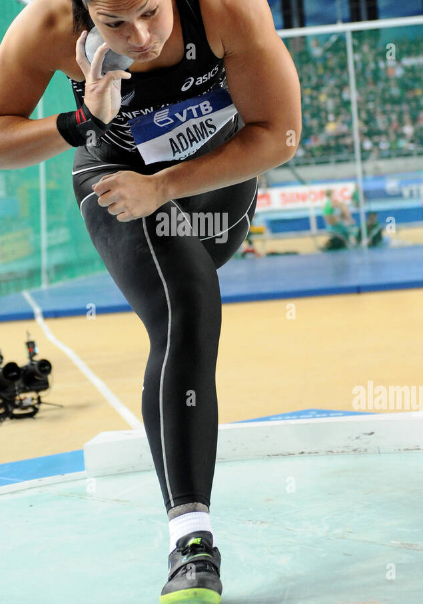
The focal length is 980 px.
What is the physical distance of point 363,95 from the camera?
41.1 feet

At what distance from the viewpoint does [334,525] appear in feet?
7.60

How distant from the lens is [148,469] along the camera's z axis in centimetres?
308

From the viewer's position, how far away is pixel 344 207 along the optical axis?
12.5m

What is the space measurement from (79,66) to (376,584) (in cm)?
114

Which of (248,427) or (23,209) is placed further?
(23,209)

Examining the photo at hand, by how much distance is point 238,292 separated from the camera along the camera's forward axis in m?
9.04

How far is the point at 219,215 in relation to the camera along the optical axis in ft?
7.52

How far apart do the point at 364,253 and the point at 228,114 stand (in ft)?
33.9

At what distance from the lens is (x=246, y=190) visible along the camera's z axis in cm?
235

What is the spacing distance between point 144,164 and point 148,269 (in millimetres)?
299

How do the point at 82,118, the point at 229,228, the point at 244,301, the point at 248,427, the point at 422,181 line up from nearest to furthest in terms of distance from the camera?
the point at 82,118, the point at 229,228, the point at 248,427, the point at 244,301, the point at 422,181

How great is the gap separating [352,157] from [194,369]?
1089cm

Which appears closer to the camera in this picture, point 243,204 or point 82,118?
point 82,118

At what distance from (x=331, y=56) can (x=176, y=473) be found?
37.3 ft

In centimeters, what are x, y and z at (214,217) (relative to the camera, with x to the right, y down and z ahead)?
(1, -20, 227)

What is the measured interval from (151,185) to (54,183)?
10065mm

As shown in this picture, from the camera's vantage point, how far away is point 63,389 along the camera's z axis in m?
4.93

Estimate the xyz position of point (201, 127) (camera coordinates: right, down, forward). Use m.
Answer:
(-0.02, -0.38, 2.08)

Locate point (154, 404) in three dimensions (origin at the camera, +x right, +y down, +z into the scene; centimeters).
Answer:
(-11, 20, 193)

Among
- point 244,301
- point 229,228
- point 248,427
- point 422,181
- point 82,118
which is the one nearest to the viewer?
point 82,118

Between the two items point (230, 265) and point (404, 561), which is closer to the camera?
point (404, 561)

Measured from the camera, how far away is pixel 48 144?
1.91 meters
